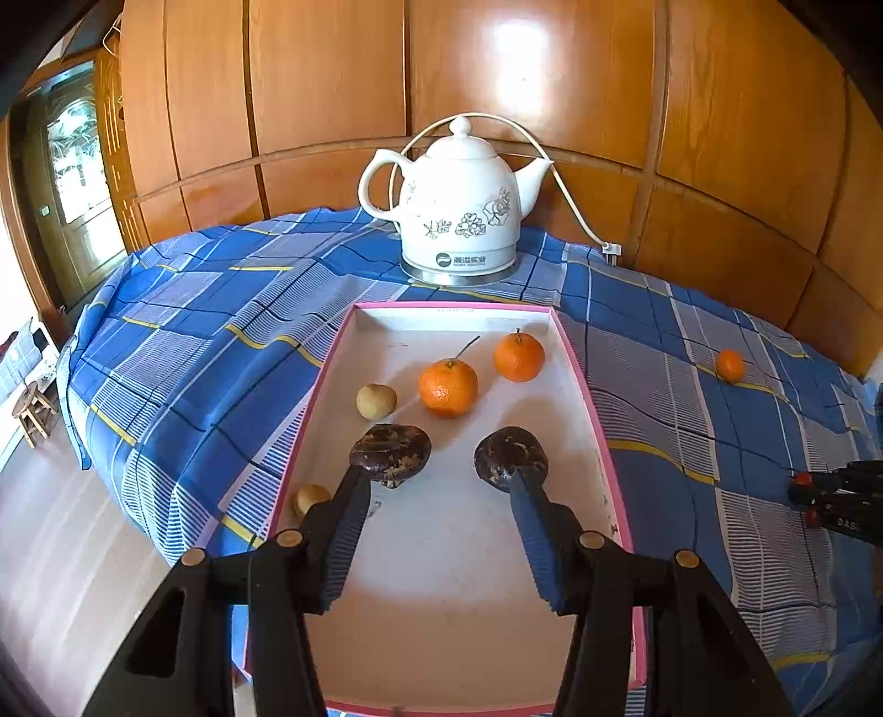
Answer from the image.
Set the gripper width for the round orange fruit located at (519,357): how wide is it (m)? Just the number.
0.038

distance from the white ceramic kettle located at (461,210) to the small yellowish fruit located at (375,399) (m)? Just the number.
0.227

